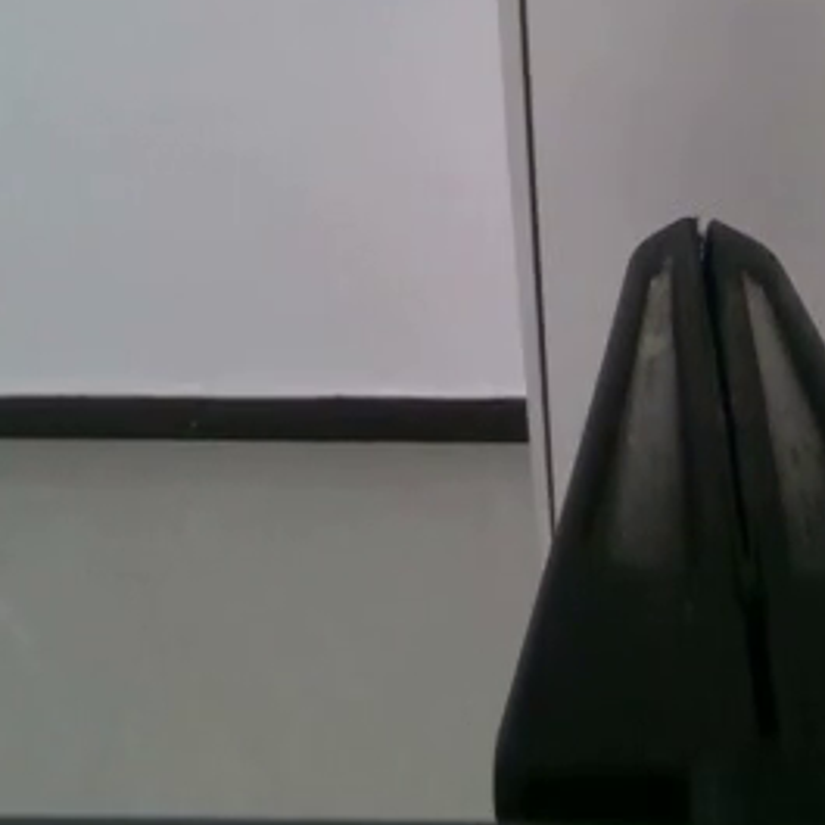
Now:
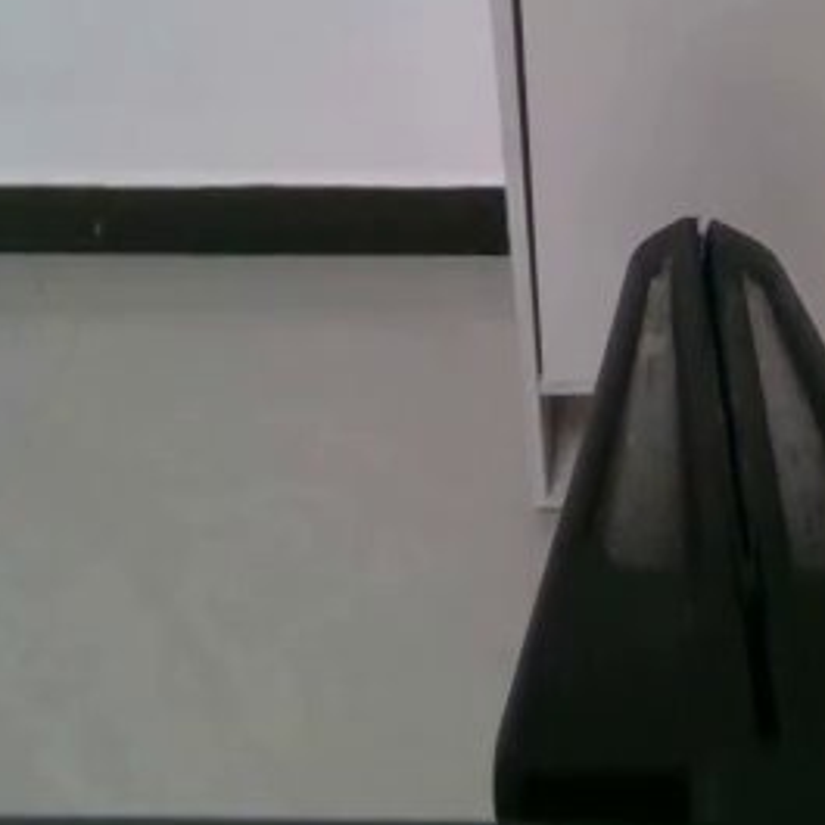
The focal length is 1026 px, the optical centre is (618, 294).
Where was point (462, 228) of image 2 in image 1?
[490, 427]
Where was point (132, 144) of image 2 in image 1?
[229, 368]
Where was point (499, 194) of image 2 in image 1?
[520, 400]
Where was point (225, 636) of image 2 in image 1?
[320, 781]
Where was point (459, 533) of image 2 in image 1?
[494, 694]
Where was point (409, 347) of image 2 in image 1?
[450, 528]
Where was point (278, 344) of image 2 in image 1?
[346, 524]
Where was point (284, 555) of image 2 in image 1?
[361, 713]
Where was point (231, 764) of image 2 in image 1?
out of view
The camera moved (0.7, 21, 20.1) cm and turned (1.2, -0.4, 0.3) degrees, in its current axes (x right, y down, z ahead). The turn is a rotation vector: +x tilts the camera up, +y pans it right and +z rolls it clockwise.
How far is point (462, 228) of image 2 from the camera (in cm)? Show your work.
Same point in image 1: (490, 427)
Lens distortion: small
Without the rotation = (490, 427) rotated by (-1.2, 0.4, -0.3) degrees = (498, 449)
Parallax in y = 449 - 228 = 221 px
Pixels from centre = 449 - 294 = 155 px
Depth = (focal length × move down - pixels from centre × move ahead) / parallax = (1026 × 21 - 155 × 20.1) / 221 = (21546 - 3115.5) / 221 = 18430.5 / 221 = 83.4 cm
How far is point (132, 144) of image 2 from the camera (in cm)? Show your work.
Same point in image 1: (229, 368)
Lens distortion: small
Without the rotation = (229, 368) rotated by (-1.2, 0.4, -0.3) degrees = (237, 391)
Parallax in y = 391 - 144 = 247 px
Pixels from centre = 391 - 294 = 97 px
Depth = (focal length × move down - pixels from centre × move ahead) / parallax = (1026 × 21 - 97 × 20.1) / 247 = (21546 - 1949.7) / 247 = 19596.3 / 247 = 79.3 cm
